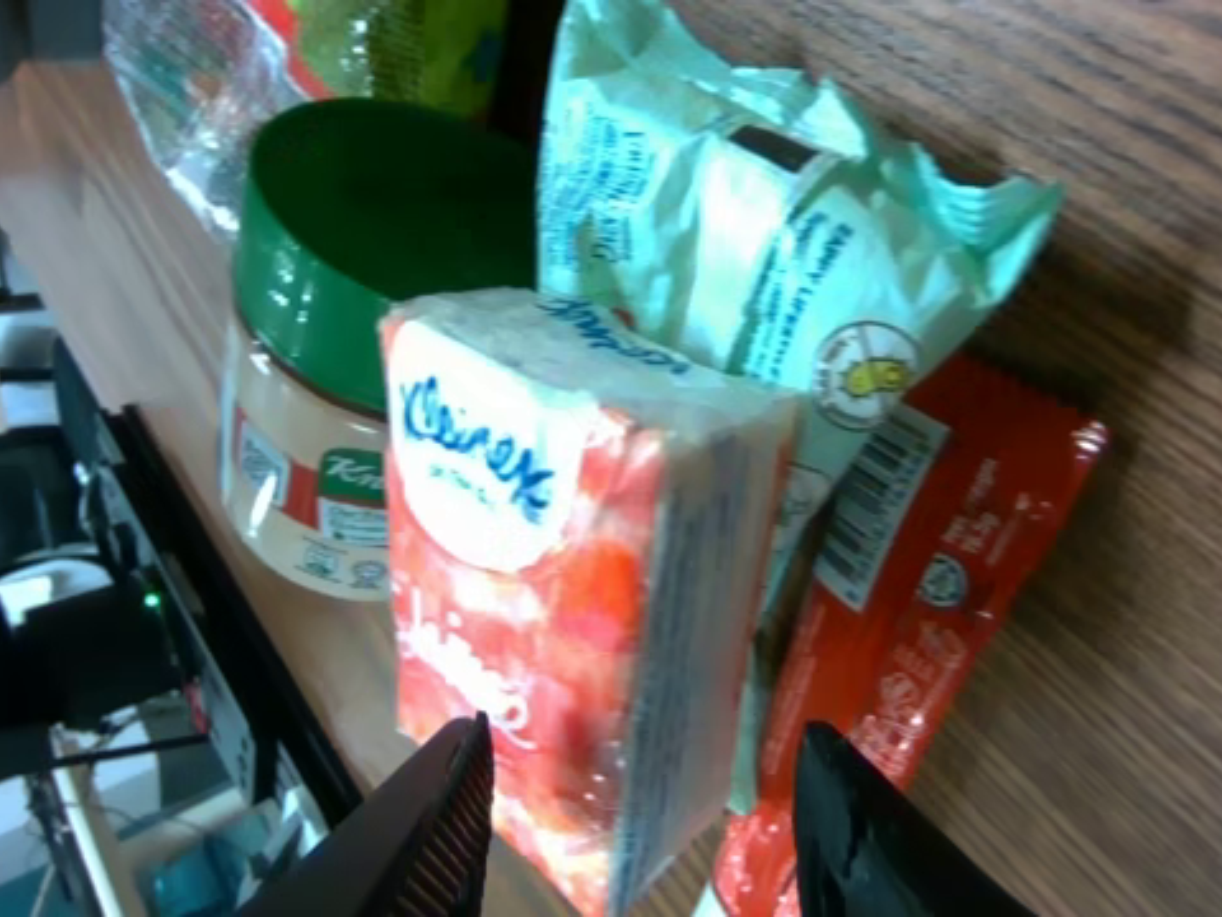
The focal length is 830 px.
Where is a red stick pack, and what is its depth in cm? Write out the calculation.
Location: (968, 472)
Endpoints: (806, 604), (952, 691)
Size in pixels = sqrt((952 - 806)^2 + (691 - 604)^2) = 170 px
True size: about 2.6 cm
Distance = focal length * true size / size in pixels = 830 * 2.6 / 170 = 12.7 cm
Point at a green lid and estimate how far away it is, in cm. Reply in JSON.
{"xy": [390, 192], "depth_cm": 14.1}
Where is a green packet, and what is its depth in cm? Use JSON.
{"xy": [770, 230], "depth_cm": 9.8}
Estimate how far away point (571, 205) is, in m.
0.12
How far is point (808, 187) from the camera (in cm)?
9.7
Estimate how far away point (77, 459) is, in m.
2.41
